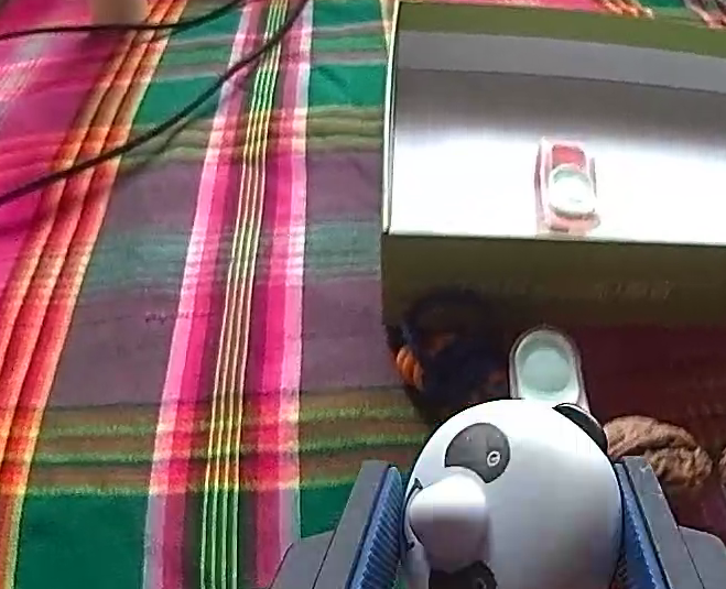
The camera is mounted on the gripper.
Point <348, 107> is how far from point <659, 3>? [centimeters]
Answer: 22.9 centimeters
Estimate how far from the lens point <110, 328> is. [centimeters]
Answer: 19.6 centimeters
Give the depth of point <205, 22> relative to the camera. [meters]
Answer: 0.337 meters
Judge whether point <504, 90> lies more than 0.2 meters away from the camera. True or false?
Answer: true
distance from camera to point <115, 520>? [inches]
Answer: 6.1 inches
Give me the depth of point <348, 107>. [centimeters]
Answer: 26.7 centimeters
